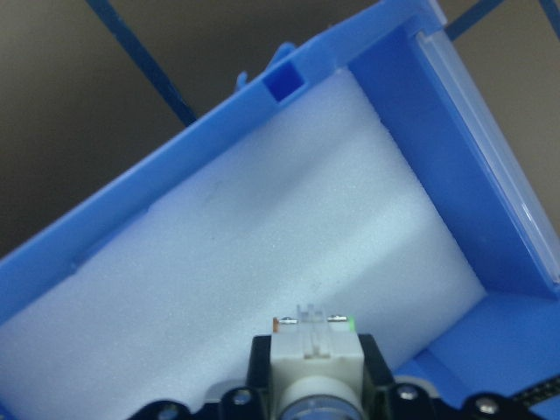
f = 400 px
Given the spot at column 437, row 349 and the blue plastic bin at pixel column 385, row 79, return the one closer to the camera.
the blue plastic bin at pixel column 385, row 79
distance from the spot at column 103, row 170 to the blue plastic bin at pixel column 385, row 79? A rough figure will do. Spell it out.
eighteen centimetres
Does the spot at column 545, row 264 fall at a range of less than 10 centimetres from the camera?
no
